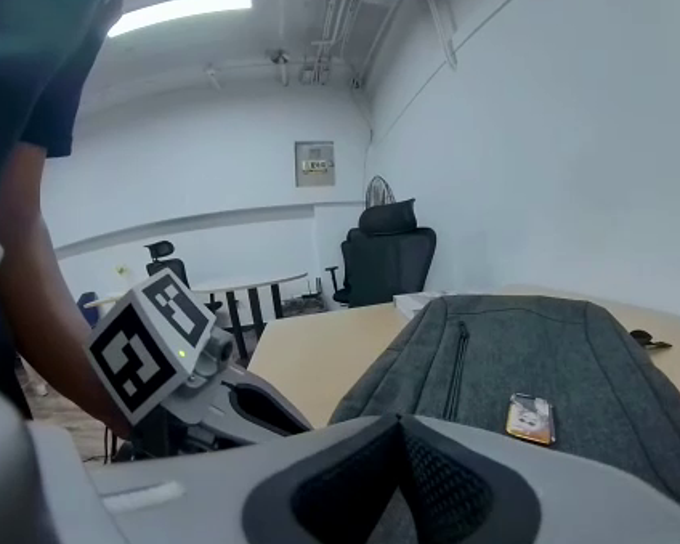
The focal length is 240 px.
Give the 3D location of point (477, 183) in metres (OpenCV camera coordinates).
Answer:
(0.690, -0.481, 1.099)

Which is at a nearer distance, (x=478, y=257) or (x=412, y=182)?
(x=478, y=257)

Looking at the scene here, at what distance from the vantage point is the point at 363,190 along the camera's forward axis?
287.2 centimetres

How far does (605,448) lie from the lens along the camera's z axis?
8.4 centimetres

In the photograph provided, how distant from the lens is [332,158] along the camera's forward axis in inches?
109.06

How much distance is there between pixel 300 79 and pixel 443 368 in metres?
3.350

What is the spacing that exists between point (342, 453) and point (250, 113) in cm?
327.4

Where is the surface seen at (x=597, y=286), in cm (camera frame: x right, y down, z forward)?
(83.0, 2.7, 51.3)

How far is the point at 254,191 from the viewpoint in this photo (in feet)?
8.864

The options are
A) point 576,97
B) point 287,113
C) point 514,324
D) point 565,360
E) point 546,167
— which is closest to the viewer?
point 565,360

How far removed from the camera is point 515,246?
889 mm

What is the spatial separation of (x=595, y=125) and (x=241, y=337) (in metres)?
2.639

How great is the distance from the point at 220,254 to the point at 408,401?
2954 mm

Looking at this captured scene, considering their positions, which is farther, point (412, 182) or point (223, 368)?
point (412, 182)

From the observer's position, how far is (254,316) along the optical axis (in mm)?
1884

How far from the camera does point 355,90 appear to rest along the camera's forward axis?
2667 millimetres

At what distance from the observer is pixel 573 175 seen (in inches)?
22.32

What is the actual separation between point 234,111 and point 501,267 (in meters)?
3.083

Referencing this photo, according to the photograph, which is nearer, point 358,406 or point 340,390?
point 358,406

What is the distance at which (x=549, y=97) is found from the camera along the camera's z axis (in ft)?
1.936

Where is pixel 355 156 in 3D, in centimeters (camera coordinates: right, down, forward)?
(14.1, -138.1, 280.2)

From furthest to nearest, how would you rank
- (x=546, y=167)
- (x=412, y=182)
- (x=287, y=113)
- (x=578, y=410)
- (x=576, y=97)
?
(x=287, y=113) → (x=412, y=182) → (x=546, y=167) → (x=576, y=97) → (x=578, y=410)

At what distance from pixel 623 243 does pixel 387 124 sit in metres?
2.278
